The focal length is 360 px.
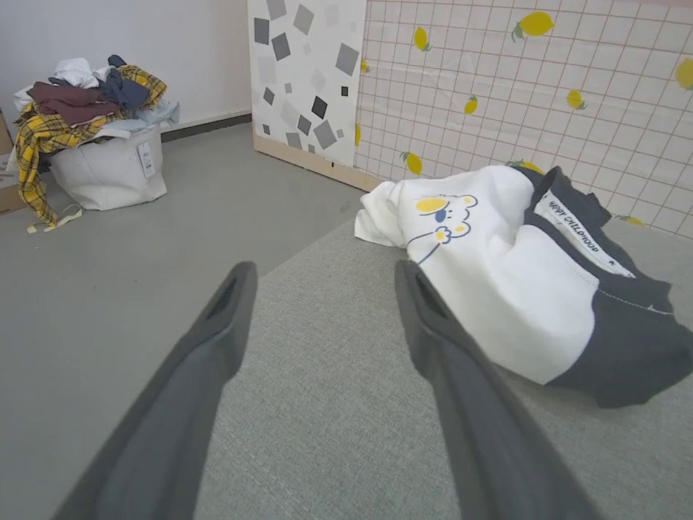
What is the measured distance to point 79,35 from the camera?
1.158m

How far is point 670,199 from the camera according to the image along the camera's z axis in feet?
2.700

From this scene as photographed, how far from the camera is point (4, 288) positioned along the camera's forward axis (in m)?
0.792

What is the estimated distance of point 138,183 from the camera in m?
1.093

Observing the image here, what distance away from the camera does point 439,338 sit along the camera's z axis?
87 millimetres

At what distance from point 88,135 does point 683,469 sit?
1257mm

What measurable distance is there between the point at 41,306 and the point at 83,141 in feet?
1.566

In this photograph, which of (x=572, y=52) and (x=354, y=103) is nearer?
(x=572, y=52)

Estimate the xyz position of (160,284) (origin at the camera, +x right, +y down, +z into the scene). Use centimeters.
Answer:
(-47.2, 6.3, 85.9)

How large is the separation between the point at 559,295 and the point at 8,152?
1.439 metres

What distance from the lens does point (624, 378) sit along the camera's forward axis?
0.212 m

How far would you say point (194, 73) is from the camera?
1566 millimetres

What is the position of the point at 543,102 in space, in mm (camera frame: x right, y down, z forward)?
(475, -383, 876)

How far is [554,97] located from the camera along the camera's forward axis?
859 millimetres

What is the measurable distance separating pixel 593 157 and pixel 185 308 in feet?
3.384

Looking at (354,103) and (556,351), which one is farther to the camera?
(354,103)

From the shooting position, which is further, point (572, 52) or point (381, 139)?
point (381, 139)
